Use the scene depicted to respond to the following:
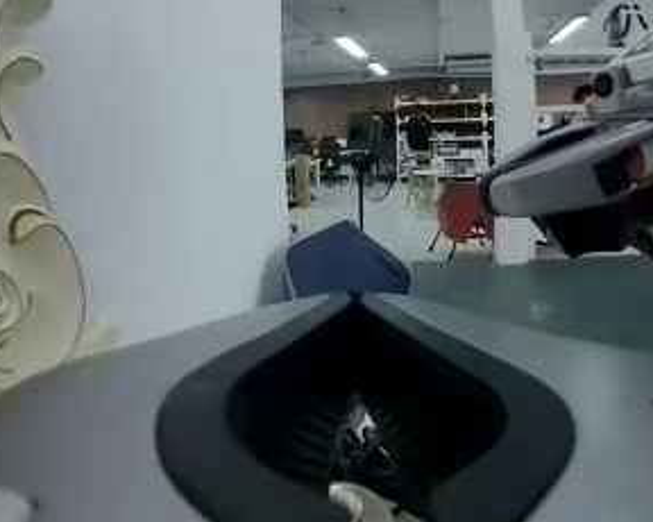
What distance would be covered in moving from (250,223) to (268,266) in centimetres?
12.7

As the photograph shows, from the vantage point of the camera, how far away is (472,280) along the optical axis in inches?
92.47

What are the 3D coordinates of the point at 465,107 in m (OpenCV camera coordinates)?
(2.059, -2.132, 4.351)

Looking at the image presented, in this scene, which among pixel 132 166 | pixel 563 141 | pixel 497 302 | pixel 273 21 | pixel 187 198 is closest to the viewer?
pixel 563 141

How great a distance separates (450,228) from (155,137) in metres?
2.930

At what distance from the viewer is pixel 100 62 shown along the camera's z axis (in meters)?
0.265

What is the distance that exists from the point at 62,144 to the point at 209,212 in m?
0.259

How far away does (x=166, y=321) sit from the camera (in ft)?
1.446

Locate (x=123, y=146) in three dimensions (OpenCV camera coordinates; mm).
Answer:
(-220, -108, 324)

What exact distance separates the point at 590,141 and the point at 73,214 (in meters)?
0.407

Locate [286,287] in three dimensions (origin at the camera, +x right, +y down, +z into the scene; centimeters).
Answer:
(-7.4, 5.0, 66.9)

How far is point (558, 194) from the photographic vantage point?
156mm

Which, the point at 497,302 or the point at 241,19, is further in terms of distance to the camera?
the point at 497,302

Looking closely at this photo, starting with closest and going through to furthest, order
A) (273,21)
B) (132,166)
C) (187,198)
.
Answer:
(132,166) < (187,198) < (273,21)

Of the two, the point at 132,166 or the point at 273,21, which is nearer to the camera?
the point at 132,166

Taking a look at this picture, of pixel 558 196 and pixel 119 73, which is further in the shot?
pixel 119 73

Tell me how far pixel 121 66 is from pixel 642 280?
279.0cm

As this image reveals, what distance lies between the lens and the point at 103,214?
319mm

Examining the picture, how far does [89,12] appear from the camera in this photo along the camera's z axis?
9.10 inches

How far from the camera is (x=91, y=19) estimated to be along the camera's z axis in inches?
9.33

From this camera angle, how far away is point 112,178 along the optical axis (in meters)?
0.320

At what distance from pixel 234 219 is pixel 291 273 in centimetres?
16.3

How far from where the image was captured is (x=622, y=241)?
192 millimetres
